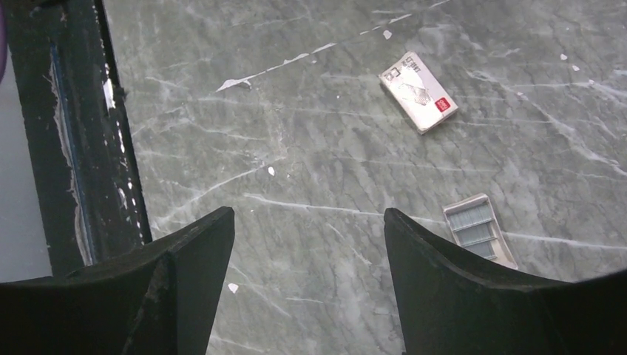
1. How long would a straight line from point x=289, y=316 to point x=520, y=59 be? Give it in inches. Just the number.
10.3
2. the depth at point x=265, y=263? Give it in inches. Just the number.
10.6
3. Could you work out the distance between point x=378, y=245 and point x=420, y=276? Give it in inches. Just the number.
6.0
4. What's the distance from my viewpoint to point x=163, y=24? Give it in inches. Just the number.
12.0
5. distance camera point x=41, y=232
Give it in inches. Just the number.
13.1
6. As seen in the photo, which lies farther from the camera: point x=520, y=59 or point x=420, y=276?
point x=520, y=59
7. What distance is there between point x=265, y=263 and point x=41, y=232? Give it in inches. Just the number.
10.0
